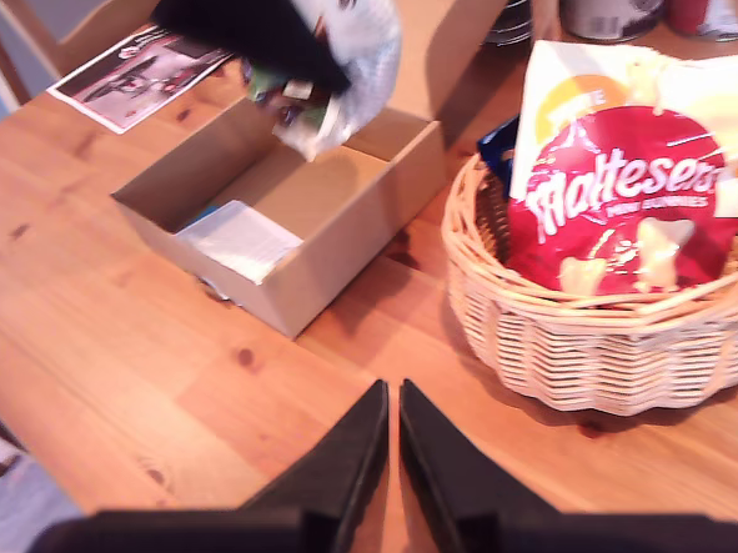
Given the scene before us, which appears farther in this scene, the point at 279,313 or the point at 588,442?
the point at 279,313

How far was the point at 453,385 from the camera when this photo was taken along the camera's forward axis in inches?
14.79

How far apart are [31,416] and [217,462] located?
6.68 inches

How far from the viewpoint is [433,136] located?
0.46m

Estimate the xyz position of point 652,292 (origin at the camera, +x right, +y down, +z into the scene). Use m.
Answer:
(0.134, 0.008, 0.266)

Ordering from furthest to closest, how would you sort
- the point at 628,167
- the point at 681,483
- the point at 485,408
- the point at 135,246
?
the point at 135,246
the point at 485,408
the point at 681,483
the point at 628,167

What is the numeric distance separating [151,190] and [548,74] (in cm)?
36.7

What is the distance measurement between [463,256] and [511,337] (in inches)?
1.92

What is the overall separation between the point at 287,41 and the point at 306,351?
0.23 metres

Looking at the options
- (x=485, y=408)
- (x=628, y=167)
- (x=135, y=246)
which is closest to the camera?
(x=628, y=167)

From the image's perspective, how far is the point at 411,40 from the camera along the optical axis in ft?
1.62

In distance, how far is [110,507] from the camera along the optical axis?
376 mm

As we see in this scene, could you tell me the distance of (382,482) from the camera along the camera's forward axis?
4.40 inches

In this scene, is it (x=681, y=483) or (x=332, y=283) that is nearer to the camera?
(x=681, y=483)

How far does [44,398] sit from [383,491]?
42.6cm

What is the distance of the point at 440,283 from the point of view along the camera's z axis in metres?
0.43

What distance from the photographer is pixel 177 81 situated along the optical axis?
0.73m

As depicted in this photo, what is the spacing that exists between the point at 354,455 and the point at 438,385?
0.29 meters

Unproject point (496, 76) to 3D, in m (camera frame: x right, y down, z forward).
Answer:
(0.134, -0.210, 0.592)

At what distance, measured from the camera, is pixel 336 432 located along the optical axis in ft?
0.34

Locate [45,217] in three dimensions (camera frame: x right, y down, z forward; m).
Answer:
(-0.342, -0.062, 0.612)

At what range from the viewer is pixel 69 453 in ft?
1.35

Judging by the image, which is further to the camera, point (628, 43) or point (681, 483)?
point (628, 43)
